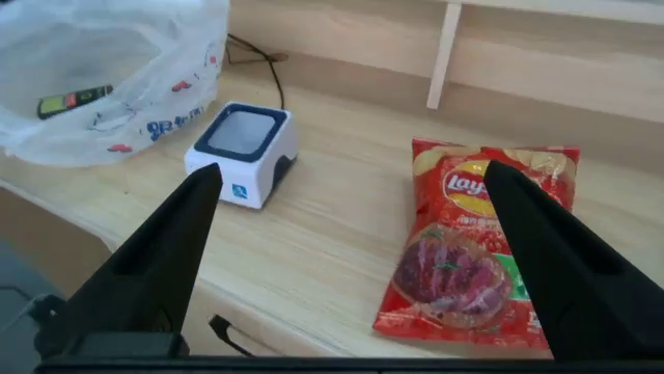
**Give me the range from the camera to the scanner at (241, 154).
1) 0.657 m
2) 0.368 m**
2)

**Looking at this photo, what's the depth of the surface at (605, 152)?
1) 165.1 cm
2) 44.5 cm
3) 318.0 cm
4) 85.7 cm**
2)

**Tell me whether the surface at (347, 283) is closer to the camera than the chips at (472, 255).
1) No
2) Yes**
1)

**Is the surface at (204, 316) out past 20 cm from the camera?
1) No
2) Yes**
2)

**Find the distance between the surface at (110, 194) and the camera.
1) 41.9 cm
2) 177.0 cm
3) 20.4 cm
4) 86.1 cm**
1)

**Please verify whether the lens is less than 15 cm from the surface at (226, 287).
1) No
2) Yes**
1)

